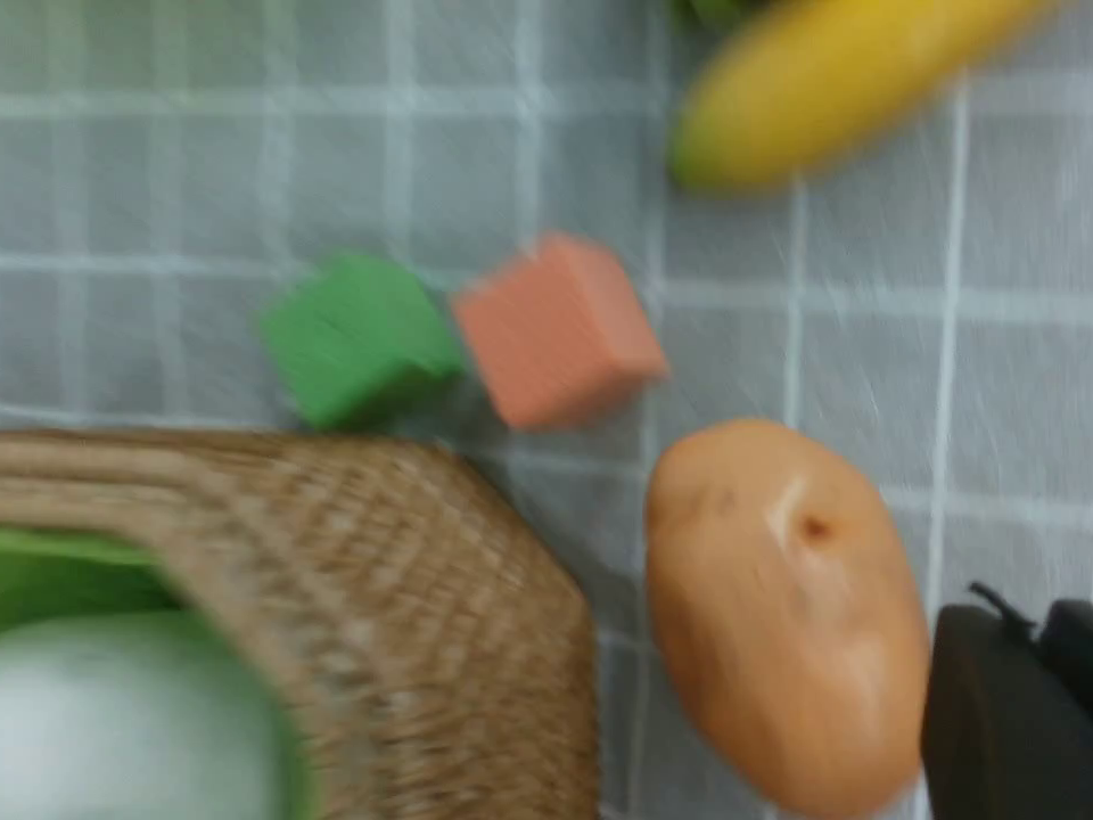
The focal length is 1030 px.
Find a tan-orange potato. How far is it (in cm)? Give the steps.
Position in the image: (780, 579)
Edge pixels: (665, 662), (913, 580)
Size in pixels = √((913 - 665)² + (662 - 580)²) = 261 px
Physical size ≈ 6.0 cm
Distance = focal length × physical size / size in pixels = 1030 × 6.0 / 261 = 23.7 cm
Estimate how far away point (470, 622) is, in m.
0.224
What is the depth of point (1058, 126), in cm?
26.2
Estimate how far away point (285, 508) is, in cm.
19.1
